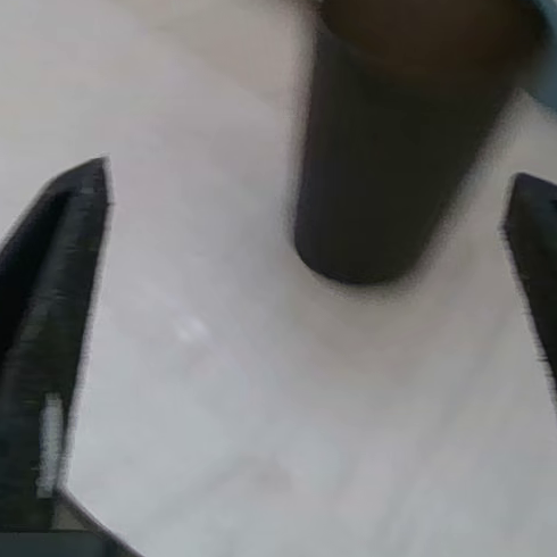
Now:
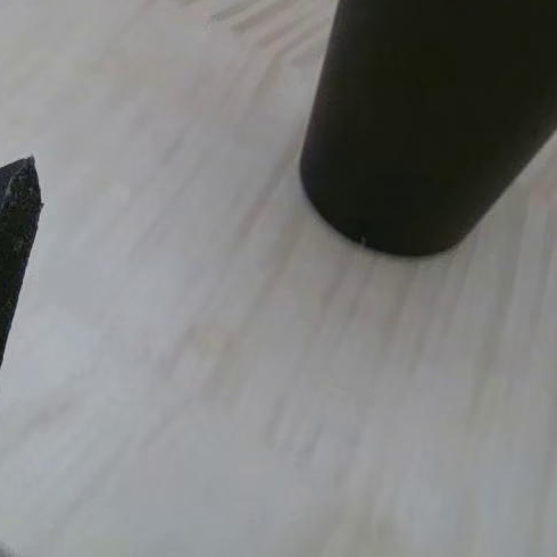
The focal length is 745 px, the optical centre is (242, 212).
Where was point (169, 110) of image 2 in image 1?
[208, 161]
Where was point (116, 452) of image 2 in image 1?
[113, 396]
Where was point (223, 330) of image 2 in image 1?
[208, 325]
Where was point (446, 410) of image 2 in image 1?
[361, 406]
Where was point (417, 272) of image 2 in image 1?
[371, 302]
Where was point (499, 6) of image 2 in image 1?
[385, 115]
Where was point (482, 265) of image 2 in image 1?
[427, 303]
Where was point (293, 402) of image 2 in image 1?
[245, 382]
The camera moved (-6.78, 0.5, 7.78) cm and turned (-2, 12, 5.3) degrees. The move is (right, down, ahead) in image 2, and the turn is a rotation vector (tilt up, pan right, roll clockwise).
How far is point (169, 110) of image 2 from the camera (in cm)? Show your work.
Same point in image 1: (208, 161)
Lens distortion: small
With the camera's turn undone = (208, 161) rotated by (2, -12, -5.3) degrees = (42, 144)
Shift in x = 42 - 169 = -127 px
Pixels from centre = 42 - 242 = -200 px
Depth = (focal length × move right - pixels from centre × move ahead) / shift = (745 × (-6.78) - (-200) × 7.78) / (-127) = (-5051.1 - (-1556)) / (-127) = -3495.1 / (-127) = 27.5 cm
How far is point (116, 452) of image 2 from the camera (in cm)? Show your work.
Same point in image 1: (113, 396)
Lens distortion: small
With the camera's turn undone = (113, 396) rotated by (2, -12, -5.3) degrees = (-36, 398)
Shift in x = -36 - 116 = -152 px
Pixels from centre = -36 - 242 = -278 px
Depth = (focal length × move right - pixels from centre × move ahead) / shift = (745 × (-6.78) - (-278) × 7.78) / (-152) = (-5051.1 - (-2162.84)) / (-152) = -2888.26 / (-152) = 19.0 cm
